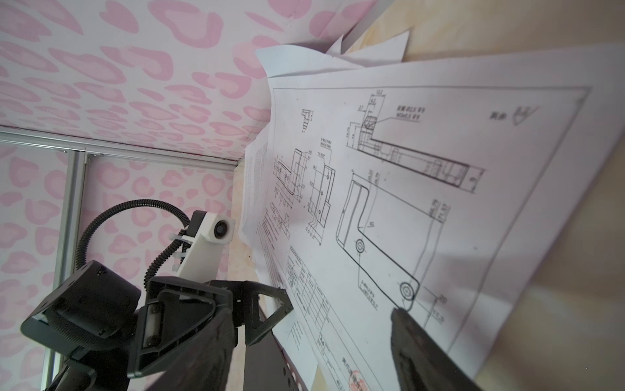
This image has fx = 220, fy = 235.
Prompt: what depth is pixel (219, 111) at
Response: ~15.7 in

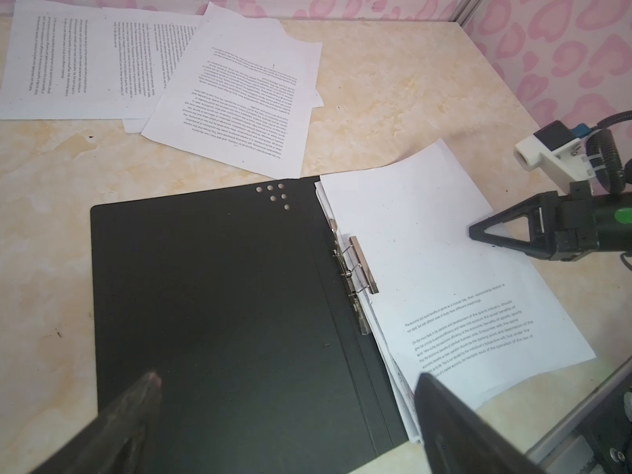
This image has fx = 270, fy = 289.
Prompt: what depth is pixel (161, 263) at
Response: ~10.4 in

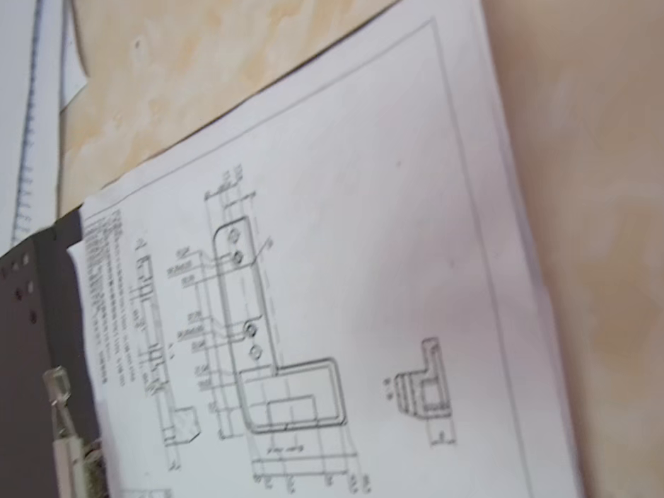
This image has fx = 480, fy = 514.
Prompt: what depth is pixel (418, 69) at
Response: ~5.5 in

